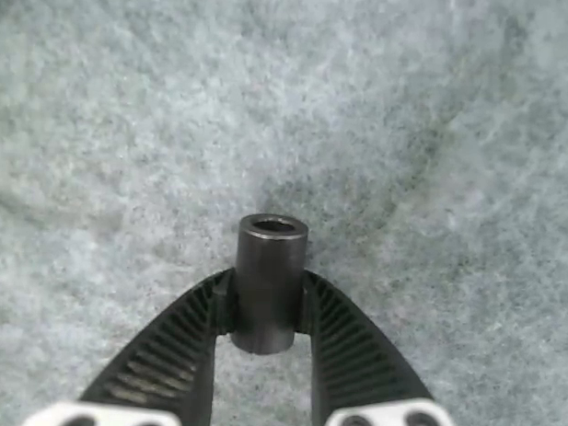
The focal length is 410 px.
Depth estimate for the sleeve at x=272, y=257, please.
A. 0.07 meters
B. 0.11 meters
=> B
What is the Euclidean distance between the sleeve at x=272, y=257 and pixel x=180, y=401?
A. 0.04 meters
B. 0.17 meters
C. 0.02 meters
D. 0.08 meters
=> A
What's the range from the camera to pixel x=424, y=221?
A. 0.13 meters
B. 0.03 meters
C. 0.01 meters
D. 0.06 meters
=> A
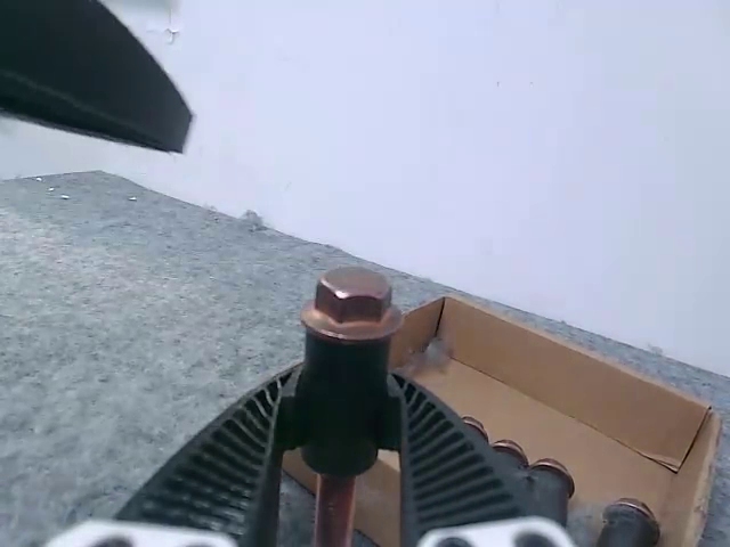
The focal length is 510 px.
Depth estimate for pixel x=301, y=213, please.
A. 0.99 meters
B. 0.53 meters
=> B
What is the Euclidean distance between the black sleeve at x=341, y=399 and the copper bolt at x=351, y=301? Roughly is fine.
=> 0.02 meters
What's the range from the camera to the black sleeve at x=341, y=399?
A. 0.11 meters
B. 0.07 meters
=> A
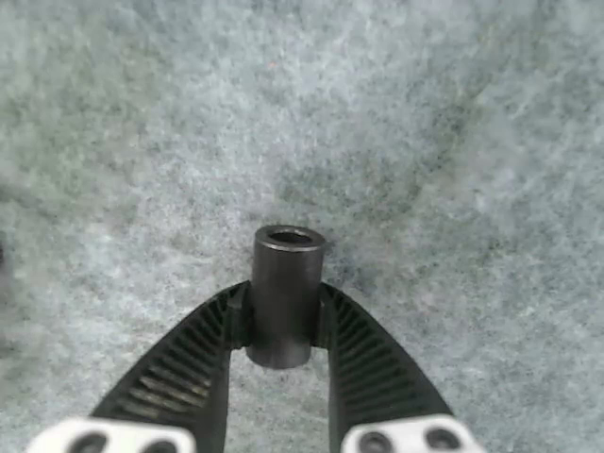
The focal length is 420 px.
Depth estimate for the dark sleeve at x=285, y=282, please.
A. 0.17 meters
B. 0.26 meters
C. 0.11 meters
D. 0.40 meters
=> C
What is the Euclidean distance between pixel x=212, y=211 and pixel x=108, y=46?
A. 0.05 meters
B. 0.11 meters
=> A
What's the range from the camera to pixel x=212, y=211?
A. 0.12 meters
B. 0.25 meters
C. 0.97 meters
D. 0.49 meters
=> A
